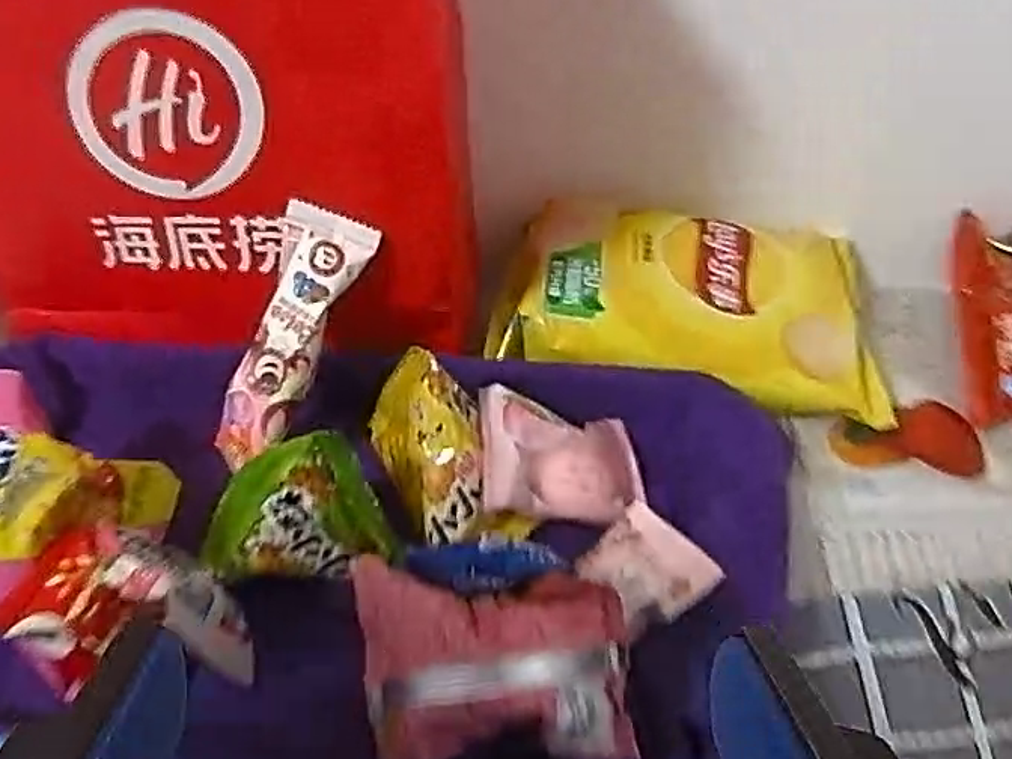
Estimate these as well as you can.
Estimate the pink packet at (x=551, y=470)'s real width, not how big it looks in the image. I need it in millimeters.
About 39 millimeters.

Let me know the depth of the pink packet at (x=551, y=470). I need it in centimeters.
Looks like 35.6 centimeters.

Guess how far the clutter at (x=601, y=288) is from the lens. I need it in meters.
It's about 0.412 meters away.

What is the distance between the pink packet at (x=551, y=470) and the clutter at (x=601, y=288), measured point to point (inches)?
The distance is about 3.9 inches.

